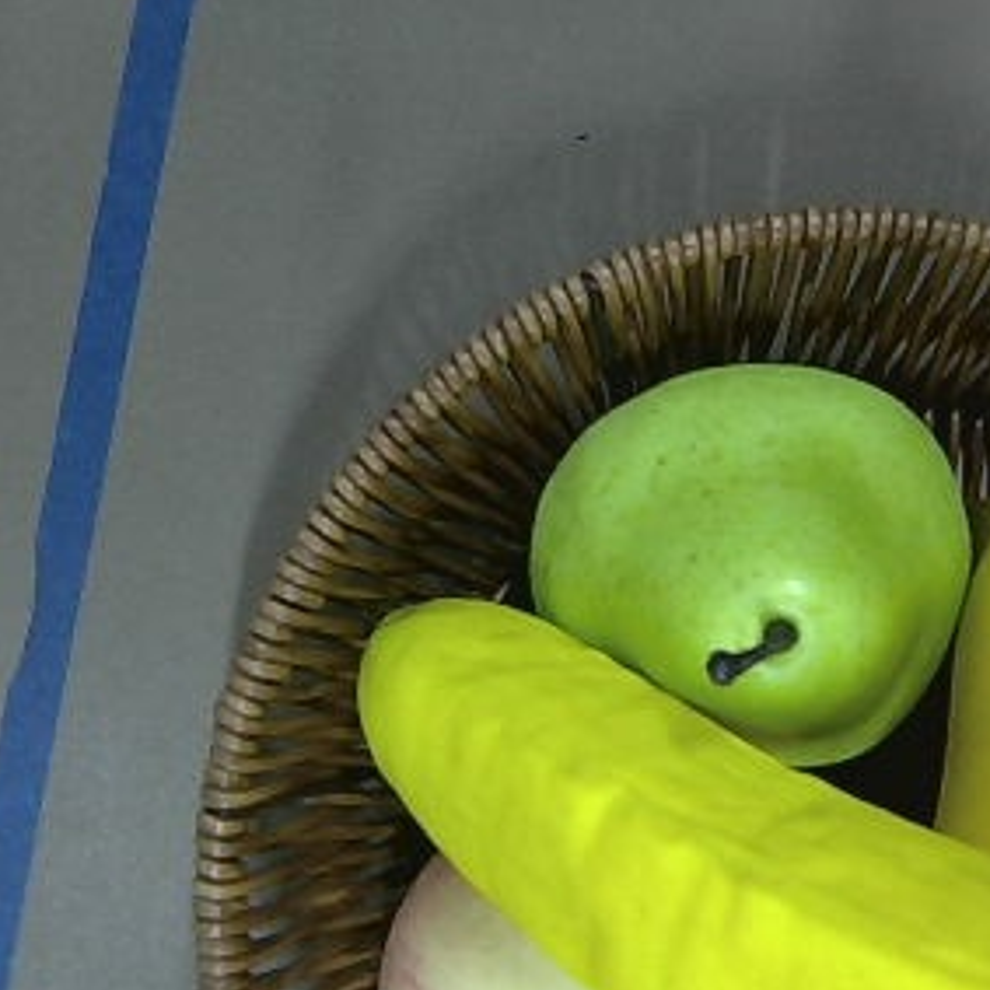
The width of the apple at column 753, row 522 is 6.8 cm.
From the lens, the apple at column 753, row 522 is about 24.9 cm away.
